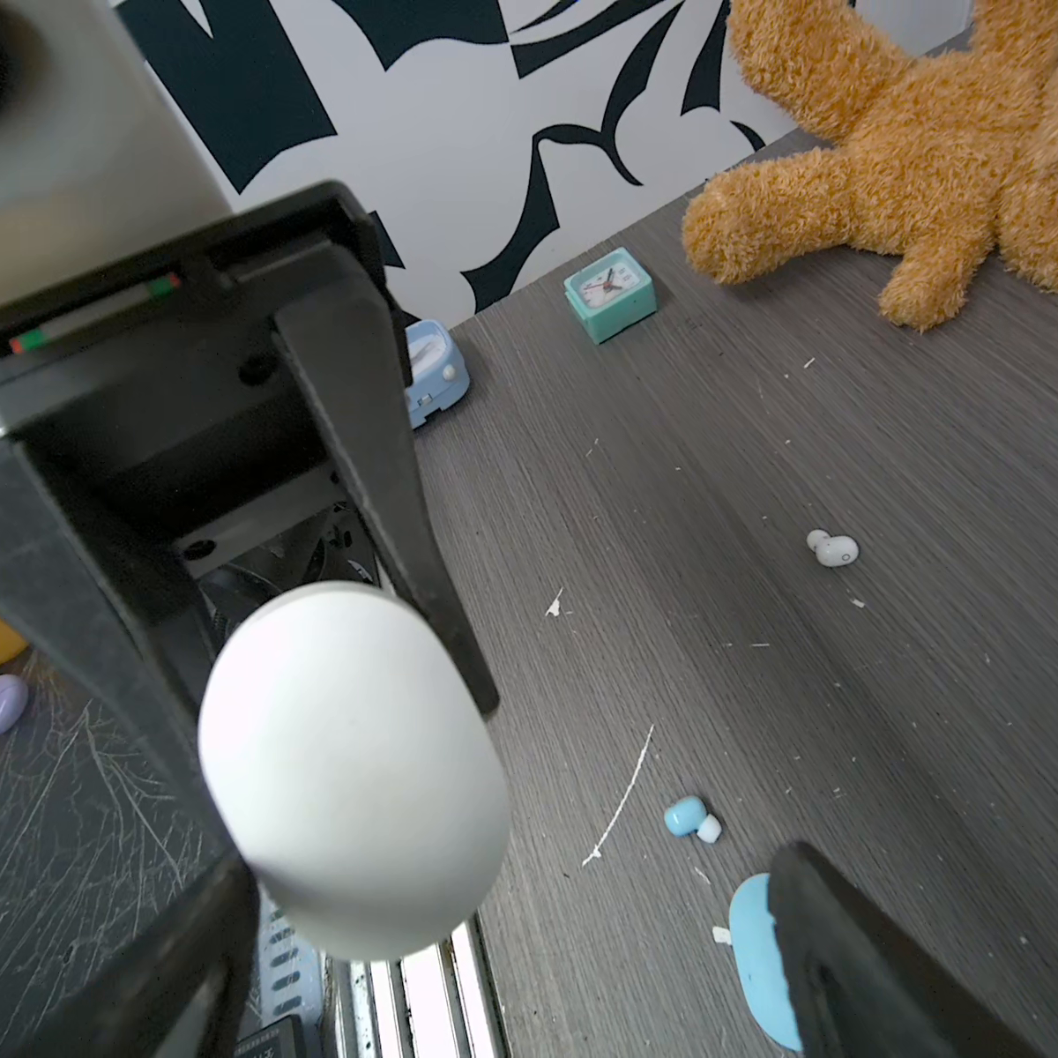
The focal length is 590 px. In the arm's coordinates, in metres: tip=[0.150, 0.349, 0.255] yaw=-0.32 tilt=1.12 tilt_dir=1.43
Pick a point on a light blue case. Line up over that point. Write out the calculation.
Light blue case: at (750, 953)
Where the gripper would land: (690, 947)
Gap right in the image ≈ 0.028 m
Gap up in the image ≈ -0.004 m
Image right, in the arm's axes = (cos(yaw), sin(yaw)) = (cos(-0.32), sin(-0.32)) = (0.949, -0.315)
Image up, in the arm's axes = (-sin(yaw), cos(yaw)) = (0.315, 0.949)
Move = gap right · image right + gap up · image up = 0.028 · (0.949, -0.315) + (-0.004) · (0.315, 0.949) = (0.025, -0.013) m
Target = tip + move = (0.150, 0.349) + (0.025, -0.013) = (0.175, 0.336) m
Distance to move = √(0.025² + (-0.013)²) = 0.028 m
Lined up already (within 0.02 m)? 0.028 ≥ 0.02, so no
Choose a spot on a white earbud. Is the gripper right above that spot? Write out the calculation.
White earbud: at (832, 547)
Where the gripper would land: (690, 947)
Gap right in the image ≈ 0.112 m
Gap up in the image ≈ 0.178 m
Image right, in the arm's axes = (cos(yaw), sin(yaw)) = (cos(-0.32), sin(-0.32)) = (0.949, -0.315)
Image up, in the arm's axes = (-sin(yaw), cos(yaw)) = (0.315, 0.949)
Move = gap right · image right + gap up · image up = 0.112 · (0.949, -0.315) + 0.178 · (0.315, 0.949) = (0.162, 0.134) m
Target = tip + move = (0.150, 0.349) + (0.162, 0.134) = (0.312, 0.483) m
Distance to move = √(0.162² + 0.134²) = 0.210 m
Lined up (within 0.02 m)? 0.210 ≥ 0.02, so no
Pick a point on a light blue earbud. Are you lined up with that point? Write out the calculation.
Light blue earbud: at (684, 816)
Where the gripper would land: (690, 947)
Gap right in the image ≈ 0.006 m
Gap up in the image ≈ 0.051 m
Image right, in the arm's axes = (cos(yaw), sin(yaw)) = (cos(-0.32), sin(-0.32)) = (0.949, -0.315)
Image up, in the arm's axes = (-sin(yaw), cos(yaw)) = (0.315, 0.949)
Move = gap right · image right + gap up · image up = 0.006 · (0.949, -0.315) + 0.051 · (0.315, 0.949) = (0.022, 0.047) m
Target = tip + move = (0.150, 0.349) + (0.022, 0.047) = (0.172, 0.396) m
Distance to move = √(0.022² + 0.047²) = 0.052 m
Lined up (within 0.02 m)? 0.052 ≥ 0.02, so no
